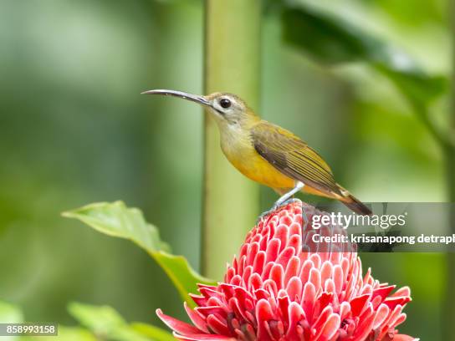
<question>wondering how long the bird at (x=268, y=151) is
I need it in cm.</question>
<answer>Approximately 15.5 cm.</answer>
